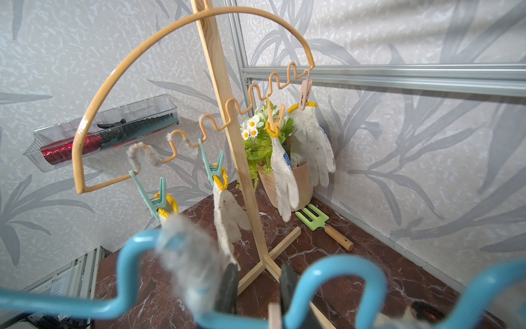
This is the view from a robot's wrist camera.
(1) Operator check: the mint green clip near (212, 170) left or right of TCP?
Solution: left
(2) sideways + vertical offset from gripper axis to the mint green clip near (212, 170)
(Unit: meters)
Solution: left: 0.072 meters and down: 0.049 meters
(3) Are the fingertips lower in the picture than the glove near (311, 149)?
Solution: yes
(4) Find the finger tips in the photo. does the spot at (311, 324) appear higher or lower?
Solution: lower
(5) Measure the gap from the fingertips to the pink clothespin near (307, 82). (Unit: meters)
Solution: 0.370 meters
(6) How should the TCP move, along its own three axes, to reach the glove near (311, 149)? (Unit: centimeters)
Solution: right: 13.1 centimeters, down: 8.2 centimeters and forward: 36.5 centimeters
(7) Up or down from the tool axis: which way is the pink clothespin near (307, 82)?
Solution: up
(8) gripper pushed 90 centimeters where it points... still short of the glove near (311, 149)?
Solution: no
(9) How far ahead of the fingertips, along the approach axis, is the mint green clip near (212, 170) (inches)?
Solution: 7.6 inches
